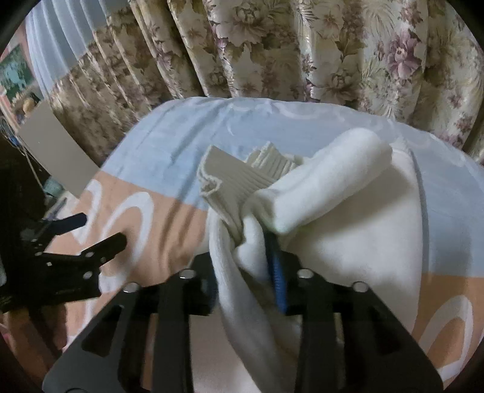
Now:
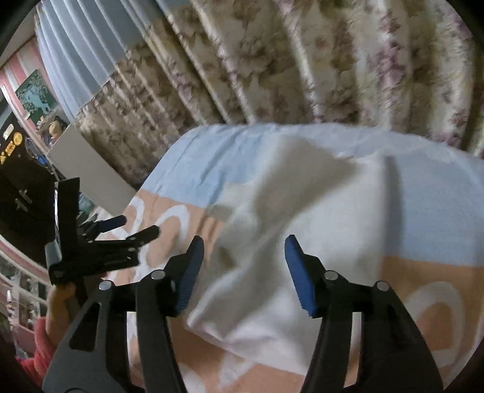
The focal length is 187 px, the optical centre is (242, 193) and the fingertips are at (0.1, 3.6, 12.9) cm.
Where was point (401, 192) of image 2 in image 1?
[423, 192]
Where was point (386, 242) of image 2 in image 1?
[422, 253]
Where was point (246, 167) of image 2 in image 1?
[231, 146]
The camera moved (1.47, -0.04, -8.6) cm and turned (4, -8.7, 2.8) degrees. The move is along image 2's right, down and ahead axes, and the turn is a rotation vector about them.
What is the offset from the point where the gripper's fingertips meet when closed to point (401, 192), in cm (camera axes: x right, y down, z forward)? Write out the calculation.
In image 1: (423, 192)
Lens distortion: too large to triangulate
Depth: about 19.7 cm
Right of the camera: about 23.0 cm
Down from the camera: about -0.1 cm
Offset = (right, down, depth) - fingertips = (23.0, -0.1, 19.7) - (0.1, 3.6, 12.9) = (22.9, -3.7, 6.8) cm
If I closed now, would that point be between the fingertips? no
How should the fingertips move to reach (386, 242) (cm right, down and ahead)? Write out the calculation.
In image 1: (422, 253)
Lens distortion: too large to triangulate
Depth: about 17.5 cm
Right of the camera: about 18.0 cm
Down from the camera: about 6.1 cm
Offset = (right, down, depth) - fingertips = (18.0, 6.1, 17.5) - (0.1, 3.6, 12.9) = (17.9, 2.5, 4.6) cm
If I closed now, would that point be between the fingertips? no
